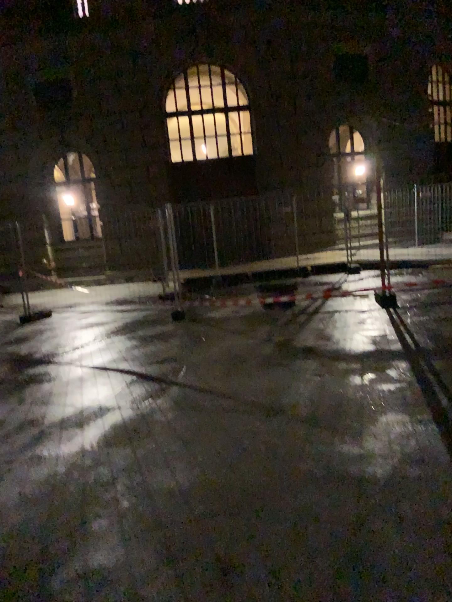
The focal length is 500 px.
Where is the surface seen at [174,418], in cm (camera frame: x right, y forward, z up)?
(-40, 399, -99)

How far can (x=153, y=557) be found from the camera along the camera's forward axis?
224 cm

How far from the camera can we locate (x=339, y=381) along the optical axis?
4.63m

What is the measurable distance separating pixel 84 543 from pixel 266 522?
0.88 metres

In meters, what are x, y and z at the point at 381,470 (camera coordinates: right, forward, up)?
(0.89, 2.86, -1.00)

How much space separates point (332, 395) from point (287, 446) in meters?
1.09

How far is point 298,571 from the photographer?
2.08m

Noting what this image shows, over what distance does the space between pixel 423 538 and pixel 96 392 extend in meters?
3.36

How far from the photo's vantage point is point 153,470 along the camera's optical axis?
123 inches

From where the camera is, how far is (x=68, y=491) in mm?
2977

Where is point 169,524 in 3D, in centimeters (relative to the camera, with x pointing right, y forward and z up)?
(-28, 251, -115)

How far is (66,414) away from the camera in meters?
4.34

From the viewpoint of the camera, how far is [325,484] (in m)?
2.77

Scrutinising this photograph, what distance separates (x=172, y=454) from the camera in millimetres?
3350

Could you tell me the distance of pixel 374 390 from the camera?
430 centimetres

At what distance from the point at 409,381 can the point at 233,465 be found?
82.4 inches
